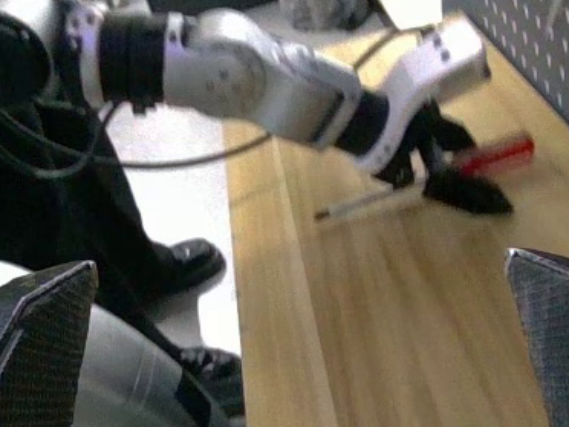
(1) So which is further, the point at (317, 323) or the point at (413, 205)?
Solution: the point at (413, 205)
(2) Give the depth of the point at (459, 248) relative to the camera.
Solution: 17.2 in
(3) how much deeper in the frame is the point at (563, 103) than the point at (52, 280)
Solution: 17.1 in
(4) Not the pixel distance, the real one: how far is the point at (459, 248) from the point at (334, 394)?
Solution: 5.7 in
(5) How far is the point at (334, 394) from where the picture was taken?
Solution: 14.4 in
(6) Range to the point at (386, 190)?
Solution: 19.3 in
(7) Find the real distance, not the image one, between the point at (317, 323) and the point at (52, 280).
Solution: 13.2 in
